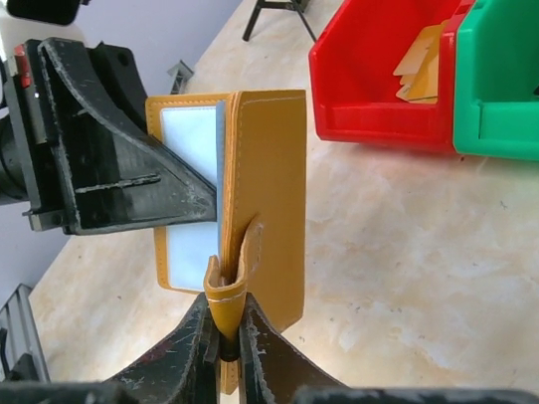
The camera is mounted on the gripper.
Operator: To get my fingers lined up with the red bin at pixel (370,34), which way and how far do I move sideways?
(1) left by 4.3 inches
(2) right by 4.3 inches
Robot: 2
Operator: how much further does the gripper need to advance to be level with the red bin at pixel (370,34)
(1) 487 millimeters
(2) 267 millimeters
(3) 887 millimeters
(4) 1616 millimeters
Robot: 2
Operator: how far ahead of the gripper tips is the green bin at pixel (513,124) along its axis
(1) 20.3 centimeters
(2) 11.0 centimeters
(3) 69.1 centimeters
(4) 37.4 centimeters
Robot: 2
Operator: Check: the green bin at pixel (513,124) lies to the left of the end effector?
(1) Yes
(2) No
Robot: 2
